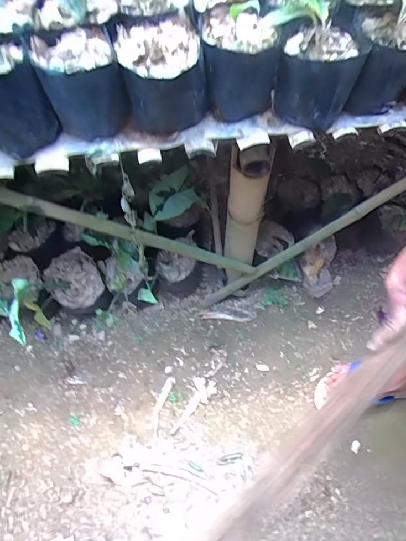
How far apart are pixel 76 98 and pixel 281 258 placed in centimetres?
51.8

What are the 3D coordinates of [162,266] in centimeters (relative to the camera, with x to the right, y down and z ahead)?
(-9.2, -0.8, 84.8)

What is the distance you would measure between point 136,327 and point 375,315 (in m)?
0.603

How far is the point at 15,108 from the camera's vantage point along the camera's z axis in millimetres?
415

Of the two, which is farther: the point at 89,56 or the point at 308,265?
the point at 308,265

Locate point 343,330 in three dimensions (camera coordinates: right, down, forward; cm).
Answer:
(34.9, 14.9, 91.2)

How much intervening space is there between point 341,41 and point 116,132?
292 mm

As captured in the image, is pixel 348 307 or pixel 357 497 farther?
pixel 348 307

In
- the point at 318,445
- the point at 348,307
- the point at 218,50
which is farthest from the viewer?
the point at 348,307

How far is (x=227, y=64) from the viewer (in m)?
0.413

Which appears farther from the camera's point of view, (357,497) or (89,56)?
(357,497)

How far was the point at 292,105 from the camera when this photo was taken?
18.07 inches

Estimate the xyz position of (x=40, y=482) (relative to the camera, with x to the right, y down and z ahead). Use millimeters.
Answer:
(-332, 433, 754)

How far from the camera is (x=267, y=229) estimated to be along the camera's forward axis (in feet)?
2.963

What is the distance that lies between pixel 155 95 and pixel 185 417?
0.661 metres

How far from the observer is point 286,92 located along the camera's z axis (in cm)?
45.4

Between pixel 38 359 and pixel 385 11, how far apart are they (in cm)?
91.7

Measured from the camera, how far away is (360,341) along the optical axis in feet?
2.939

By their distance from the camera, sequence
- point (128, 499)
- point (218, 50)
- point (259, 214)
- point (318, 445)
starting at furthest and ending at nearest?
point (128, 499) → point (259, 214) → point (318, 445) → point (218, 50)

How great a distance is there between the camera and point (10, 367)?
875mm

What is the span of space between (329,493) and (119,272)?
65.4cm

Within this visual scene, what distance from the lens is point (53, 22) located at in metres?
0.438

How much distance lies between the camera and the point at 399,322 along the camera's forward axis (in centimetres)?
39.1
